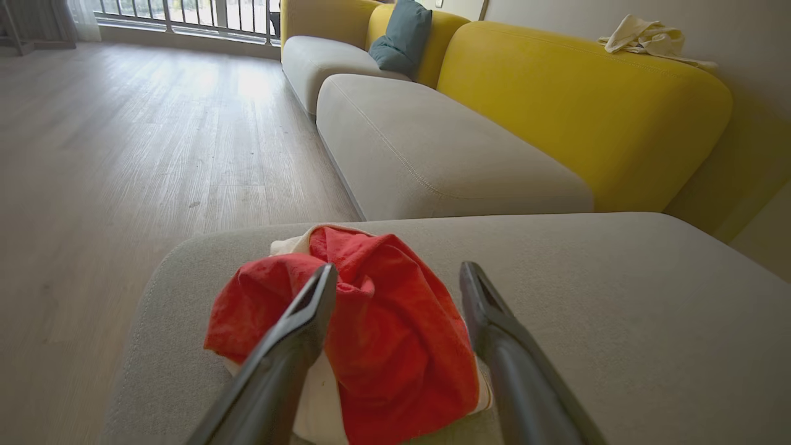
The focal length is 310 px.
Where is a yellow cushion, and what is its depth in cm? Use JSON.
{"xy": [625, 113], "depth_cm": 73.2}
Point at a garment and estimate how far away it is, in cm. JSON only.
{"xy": [644, 38], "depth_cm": 76.3}
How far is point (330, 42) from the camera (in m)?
1.918
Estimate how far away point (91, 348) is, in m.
0.554
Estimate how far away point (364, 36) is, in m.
2.235
